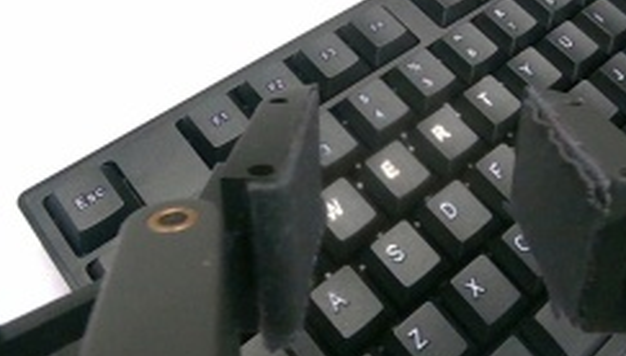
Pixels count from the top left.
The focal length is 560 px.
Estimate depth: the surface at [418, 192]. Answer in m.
Roughly 0.146 m from the viewpoint.
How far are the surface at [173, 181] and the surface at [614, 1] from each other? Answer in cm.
Around 15.6 cm, point to point.
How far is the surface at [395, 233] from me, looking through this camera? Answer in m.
The depth is 0.139 m.
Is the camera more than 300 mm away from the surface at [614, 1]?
No
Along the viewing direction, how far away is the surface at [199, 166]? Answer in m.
The surface at [199, 166] sits about 0.152 m away.
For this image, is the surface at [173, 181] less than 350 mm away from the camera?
Yes
